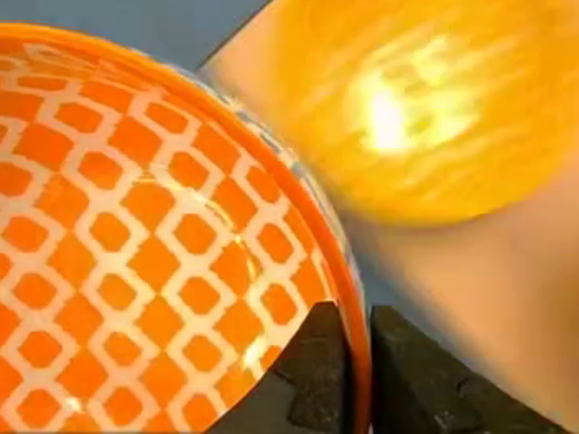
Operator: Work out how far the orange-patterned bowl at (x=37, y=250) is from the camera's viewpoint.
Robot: Around 14.2 centimetres.
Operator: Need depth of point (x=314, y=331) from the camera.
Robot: Around 8.9 centimetres.
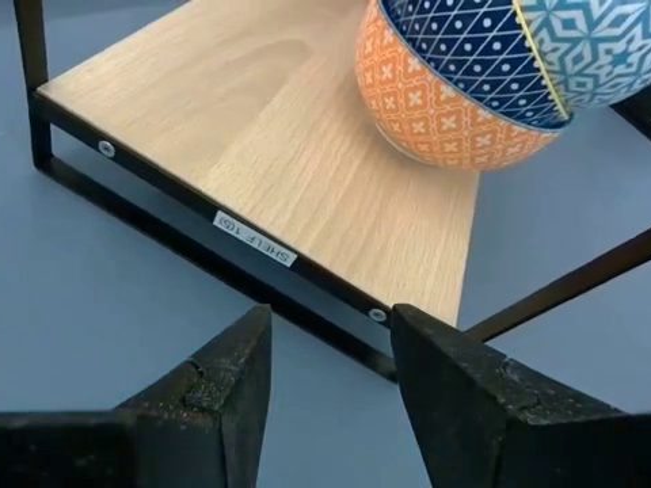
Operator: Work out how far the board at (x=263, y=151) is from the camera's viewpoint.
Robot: Around 20.0 centimetres.
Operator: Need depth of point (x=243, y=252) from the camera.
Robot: Around 21.9 centimetres.
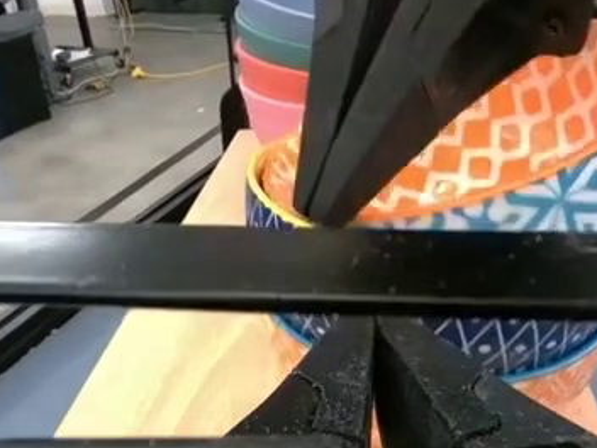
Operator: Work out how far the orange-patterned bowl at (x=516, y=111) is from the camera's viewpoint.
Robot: Around 18.2 centimetres.
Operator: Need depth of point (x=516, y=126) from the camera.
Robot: Around 18.3 centimetres.
